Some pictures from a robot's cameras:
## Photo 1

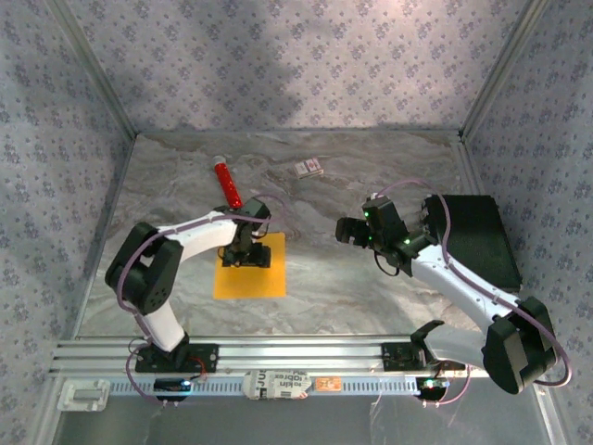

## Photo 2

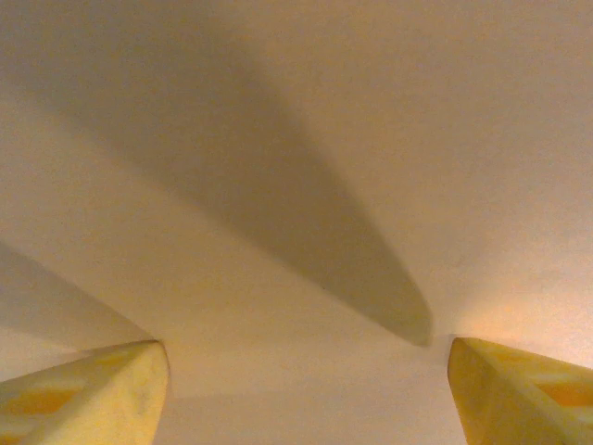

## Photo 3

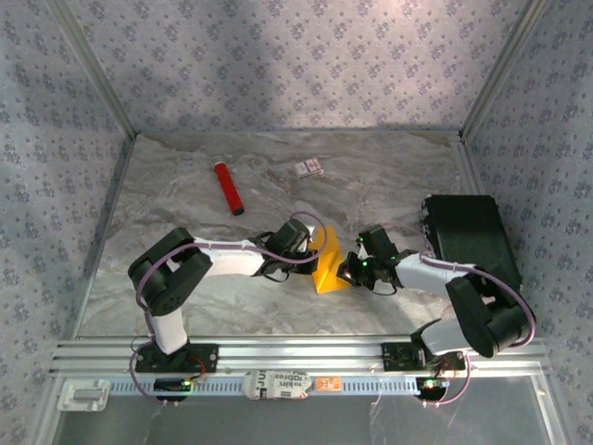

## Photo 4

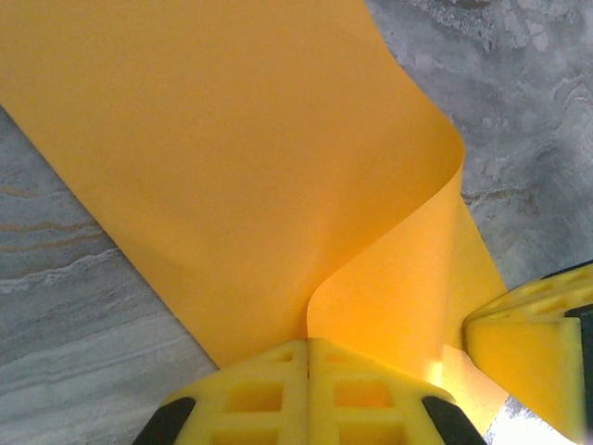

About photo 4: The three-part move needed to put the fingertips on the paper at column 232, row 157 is 19 mm left, 47 mm up and 19 mm forward.
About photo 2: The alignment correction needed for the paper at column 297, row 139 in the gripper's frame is 2 mm left and 55 mm up.
